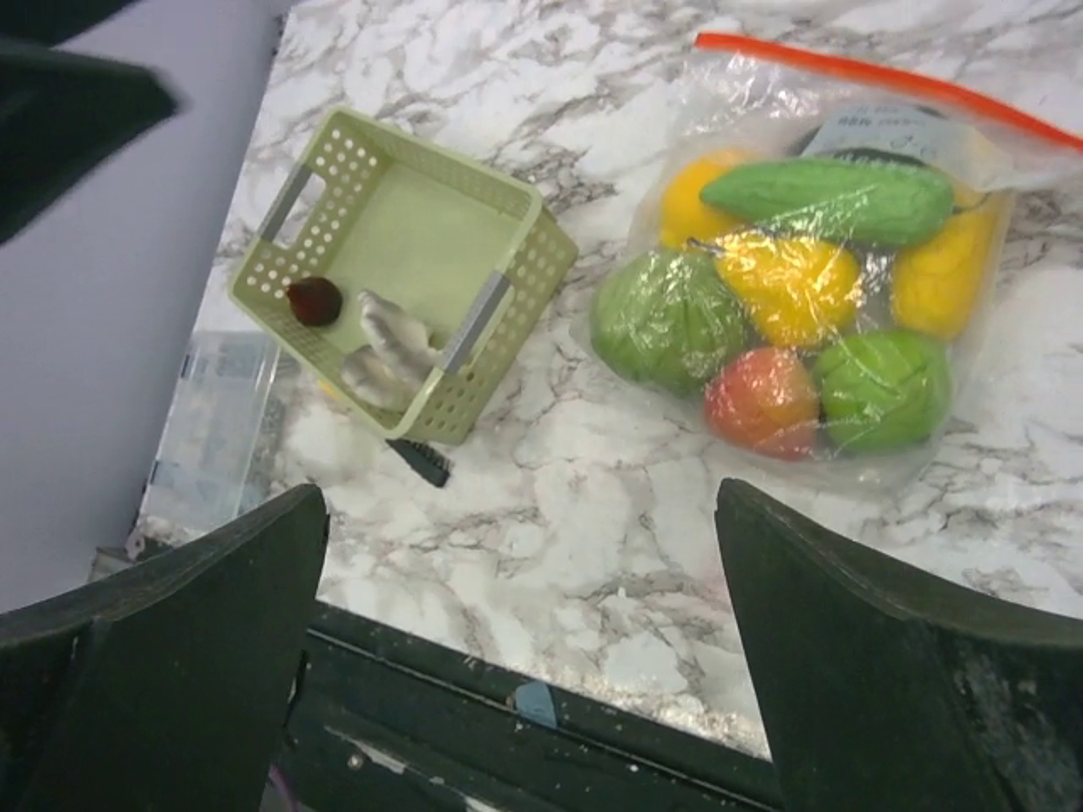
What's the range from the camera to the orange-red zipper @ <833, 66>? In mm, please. The orange-red zipper @ <833, 66> sits about 458 mm away.
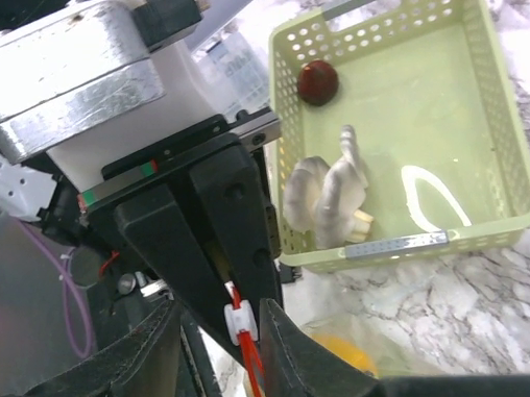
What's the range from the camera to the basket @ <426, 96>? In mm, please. The basket @ <426, 96> sits about 444 mm away.
